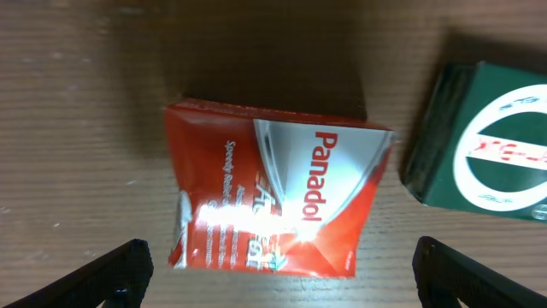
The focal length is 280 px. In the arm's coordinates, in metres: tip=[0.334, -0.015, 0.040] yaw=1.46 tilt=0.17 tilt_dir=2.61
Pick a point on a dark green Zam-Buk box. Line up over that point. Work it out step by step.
Dark green Zam-Buk box: pixel (475, 172)
Spot straight below the gripper: (270, 225)
Gap right in the image ≈ 0.089 m
Gap up in the image ≈ 0.019 m
Image right, in the arm's axes = (cos(yaw), sin(yaw)) = (cos(1.46), sin(1.46)) = (0.111, 0.994)
Image up, in the arm's axes = (-sin(yaw), cos(yaw)) = (-0.994, 0.111)
Move = gap right · image right + gap up · image up = 0.089 · (0.111, 0.994) + 0.019 · (-0.994, 0.111) = (-0.009, 0.091) m
Target = tip + move = (0.334, -0.015) + (-0.009, 0.091) = (0.325, 0.076) m
Length of the move = √((-0.009)² + 0.091²) = 0.091 m
Lined up before moving (within 0.02 m)? 0.091 ≥ 0.02, so no
